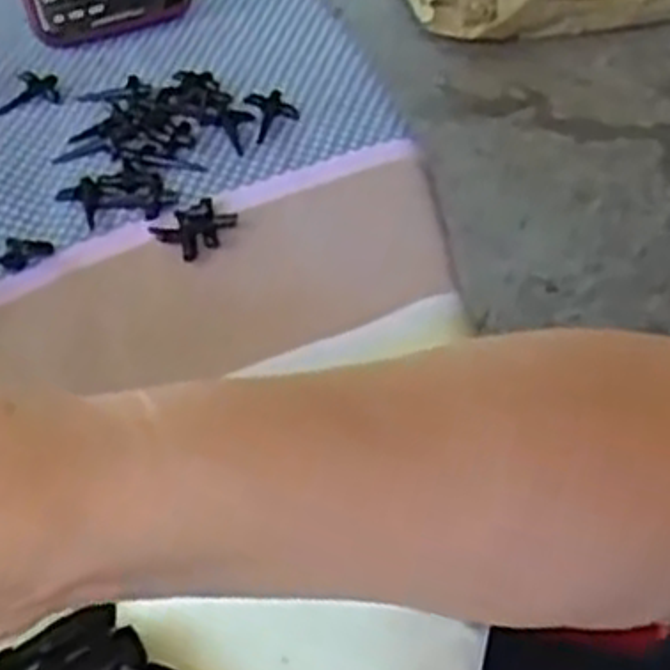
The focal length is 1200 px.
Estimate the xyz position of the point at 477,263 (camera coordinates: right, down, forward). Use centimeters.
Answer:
(19.7, -10.0, 167.9)

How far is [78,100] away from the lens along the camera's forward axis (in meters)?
0.50

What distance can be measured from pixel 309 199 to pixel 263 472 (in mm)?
212

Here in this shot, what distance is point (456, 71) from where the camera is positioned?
6.712 feet

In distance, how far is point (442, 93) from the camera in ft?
6.64

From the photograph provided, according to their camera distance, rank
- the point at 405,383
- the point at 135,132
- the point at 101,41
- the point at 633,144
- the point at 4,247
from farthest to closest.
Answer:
the point at 633,144 → the point at 101,41 → the point at 135,132 → the point at 4,247 → the point at 405,383

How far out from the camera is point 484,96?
2.00 meters

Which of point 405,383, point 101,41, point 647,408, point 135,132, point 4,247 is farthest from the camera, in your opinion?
point 101,41

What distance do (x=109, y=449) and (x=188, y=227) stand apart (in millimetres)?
210

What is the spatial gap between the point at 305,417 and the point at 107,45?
12.58 inches

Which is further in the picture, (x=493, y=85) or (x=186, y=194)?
(x=493, y=85)

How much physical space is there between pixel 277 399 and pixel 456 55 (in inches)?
74.54

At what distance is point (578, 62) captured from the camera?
209.6 cm

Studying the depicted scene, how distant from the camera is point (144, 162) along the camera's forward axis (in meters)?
0.46

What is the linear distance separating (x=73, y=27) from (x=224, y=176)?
0.436 ft

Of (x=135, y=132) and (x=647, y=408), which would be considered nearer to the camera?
(x=647, y=408)

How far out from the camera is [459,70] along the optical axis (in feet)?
6.72

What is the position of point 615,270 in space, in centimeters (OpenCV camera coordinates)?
(38.3, -9.0, 167.6)

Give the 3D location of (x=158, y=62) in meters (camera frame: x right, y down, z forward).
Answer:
(-0.078, -0.120, 0.520)

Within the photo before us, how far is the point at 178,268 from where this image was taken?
41.8 cm

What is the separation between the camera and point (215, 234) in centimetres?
42.2

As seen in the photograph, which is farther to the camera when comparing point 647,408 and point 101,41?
point 101,41

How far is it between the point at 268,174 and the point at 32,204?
0.295 ft
